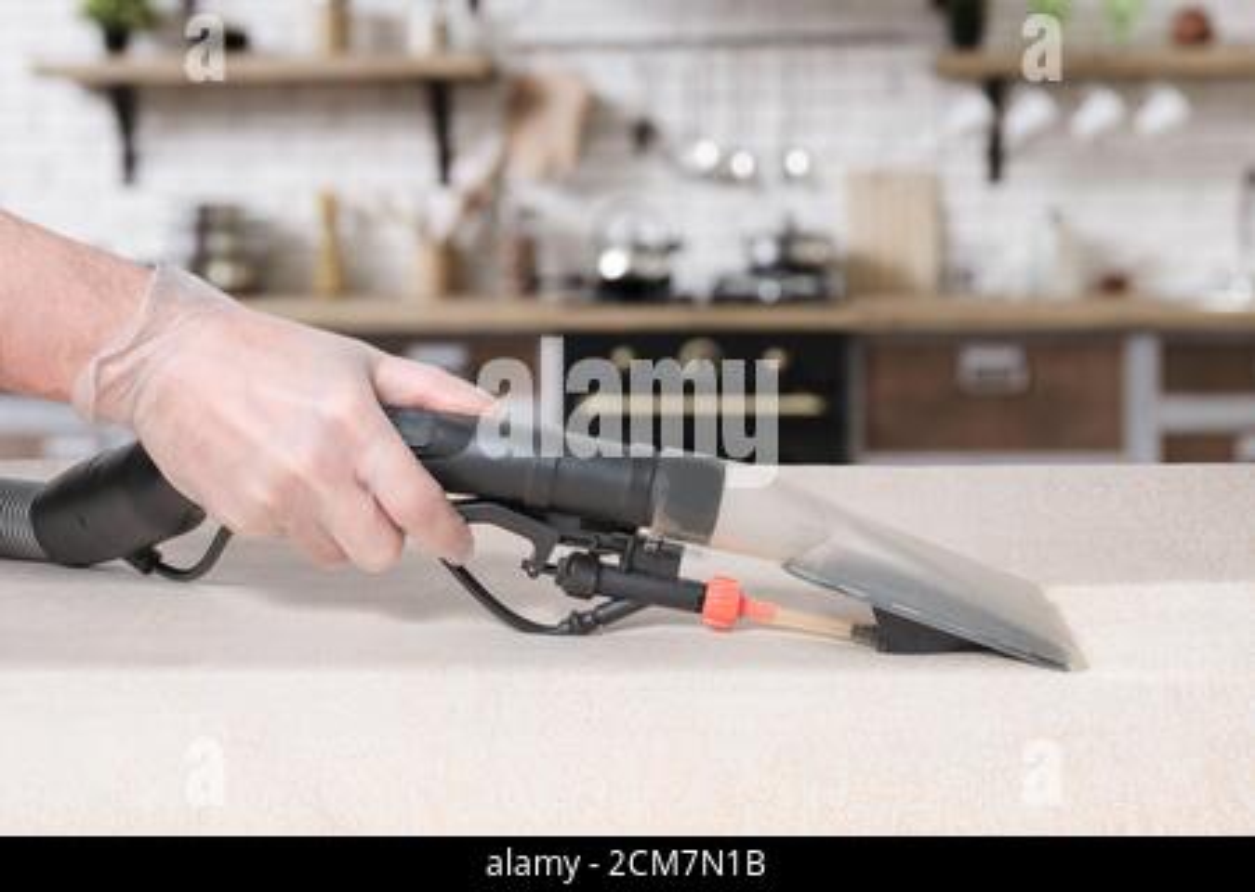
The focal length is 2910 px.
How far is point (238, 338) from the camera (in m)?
1.169
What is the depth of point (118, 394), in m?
1.192
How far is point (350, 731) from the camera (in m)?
1.049
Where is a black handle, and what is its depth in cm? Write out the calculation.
Pixel: (436, 439)
Edge pixels: (23, 511), (720, 472)
Span in pixels = sqrt((720 - 23)^2 + (511 - 472)^2) = 698 px
Actual span: about 27.4 cm
Distance from the camera = focal length * actual span / span in pixels = 2910 * 27.4 / 698 = 114.2 cm
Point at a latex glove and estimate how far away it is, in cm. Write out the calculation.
Pixel: (280, 425)
Edge pixels: (107, 347), (469, 536)
Span in pixels = sqrt((469 - 107)^2 + (536 - 347)^2) = 408 px
Actual span: about 16.3 cm
Distance from the camera = focal length * actual span / span in pixels = 2910 * 16.3 / 408 = 116.3 cm
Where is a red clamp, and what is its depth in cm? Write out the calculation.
Pixel: (732, 606)
Edge pixels: (704, 600), (773, 614)
Span in pixels = sqrt((773 - 704)^2 + (614 - 600)^2) = 70 px
Actual span: about 2.8 cm
Distance from the camera = focal length * actual span / span in pixels = 2910 * 2.8 / 70 = 116.4 cm
